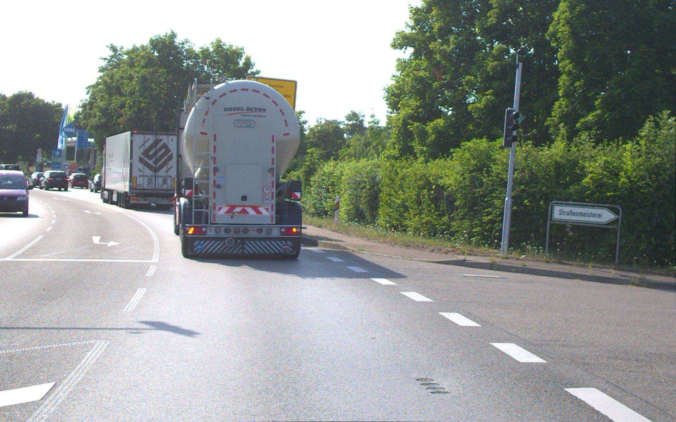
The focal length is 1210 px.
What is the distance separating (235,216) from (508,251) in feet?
22.4

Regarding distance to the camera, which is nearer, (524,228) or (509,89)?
(524,228)

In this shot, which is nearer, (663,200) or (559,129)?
(663,200)

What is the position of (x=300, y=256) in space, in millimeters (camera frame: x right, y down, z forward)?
(-747, 1040, 25224)

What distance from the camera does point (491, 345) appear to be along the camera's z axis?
1210cm

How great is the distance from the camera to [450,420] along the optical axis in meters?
8.08

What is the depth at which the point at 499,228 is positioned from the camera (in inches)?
1142

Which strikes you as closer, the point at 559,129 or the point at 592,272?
the point at 592,272

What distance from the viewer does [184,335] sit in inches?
492

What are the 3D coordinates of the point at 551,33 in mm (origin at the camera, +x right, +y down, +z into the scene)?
(6365, -5060, 35544)

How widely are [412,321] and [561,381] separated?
14.9 feet

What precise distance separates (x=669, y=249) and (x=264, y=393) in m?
18.7

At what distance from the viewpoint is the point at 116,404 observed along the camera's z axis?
8.49m

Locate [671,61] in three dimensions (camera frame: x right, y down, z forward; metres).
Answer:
(8.45, -3.63, 30.33)

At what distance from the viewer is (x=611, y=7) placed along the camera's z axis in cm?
3101

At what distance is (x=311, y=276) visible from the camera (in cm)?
2116

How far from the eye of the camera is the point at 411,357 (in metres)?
11.2

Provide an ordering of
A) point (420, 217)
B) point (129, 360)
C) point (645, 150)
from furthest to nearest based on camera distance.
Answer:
point (420, 217)
point (645, 150)
point (129, 360)

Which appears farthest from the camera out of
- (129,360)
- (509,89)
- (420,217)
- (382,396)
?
(509,89)

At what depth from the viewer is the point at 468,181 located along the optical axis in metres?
30.6

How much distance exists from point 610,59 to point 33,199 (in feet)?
86.7

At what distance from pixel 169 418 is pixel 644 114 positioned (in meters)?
23.7

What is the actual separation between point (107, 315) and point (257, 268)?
8.62m
